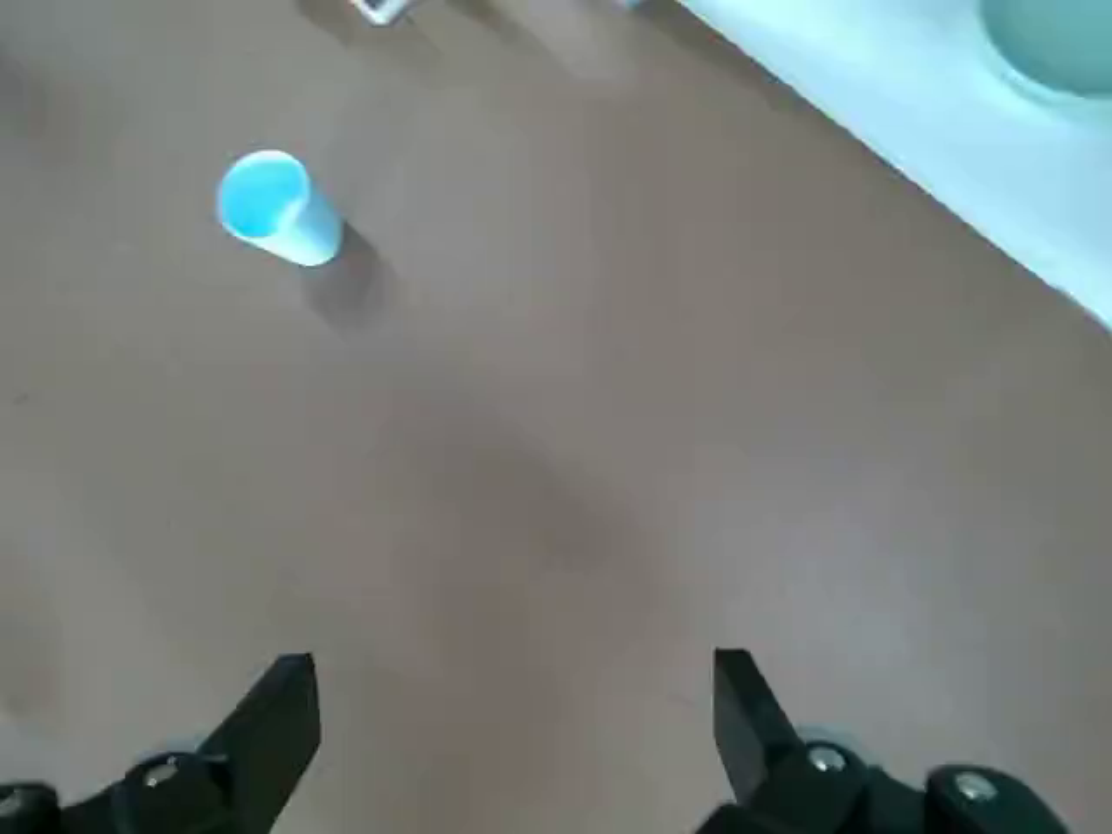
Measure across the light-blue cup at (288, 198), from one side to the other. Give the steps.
Real size ≈ 7.5 cm
Edges: (263, 250), (304, 167)
Apparent size = sqrt((304 - 263)^2 + (250 - 167)^2) = 93 px
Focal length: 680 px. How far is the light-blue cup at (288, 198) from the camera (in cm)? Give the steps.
Distance from the camera = focal length * real size / apparent size = 680 * 7.5 / 93 = 54.8 cm
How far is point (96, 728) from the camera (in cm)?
57.1
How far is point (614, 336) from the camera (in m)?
0.551
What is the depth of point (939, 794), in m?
0.090
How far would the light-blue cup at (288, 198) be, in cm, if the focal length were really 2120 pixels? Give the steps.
Distance from the camera = focal length * real size / apparent size = 2120 * 7.5 / 93 = 171.0 cm
